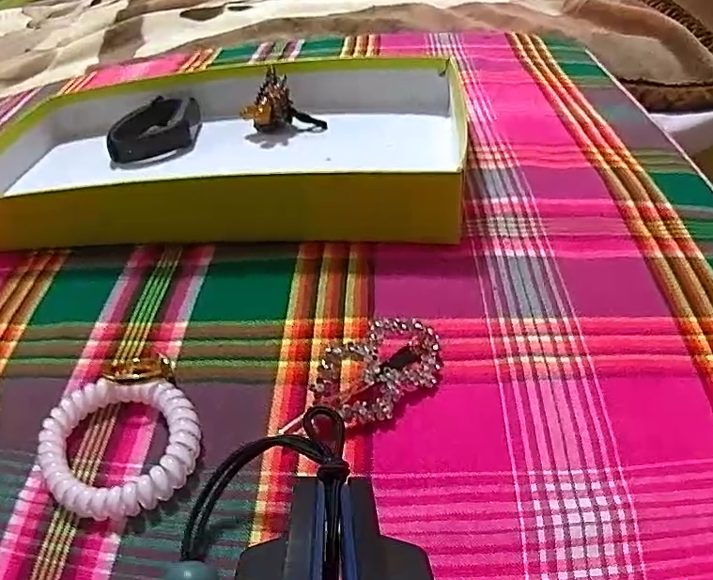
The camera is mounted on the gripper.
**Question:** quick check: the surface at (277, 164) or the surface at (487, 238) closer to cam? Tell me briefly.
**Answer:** Closer: the surface at (487, 238)

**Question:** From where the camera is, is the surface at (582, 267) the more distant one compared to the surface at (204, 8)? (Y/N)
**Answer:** N

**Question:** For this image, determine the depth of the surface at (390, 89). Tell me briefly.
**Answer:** The camera is 33.7 cm from the surface at (390, 89).

